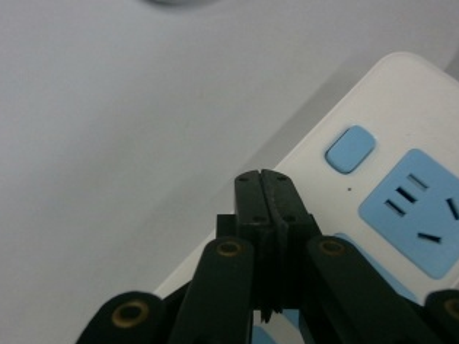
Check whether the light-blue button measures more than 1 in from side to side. No.
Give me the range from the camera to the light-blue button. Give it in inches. The depth at the light-blue button is 4.6 in.
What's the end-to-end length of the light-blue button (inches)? The overall length of the light-blue button works out to 0.8 in.
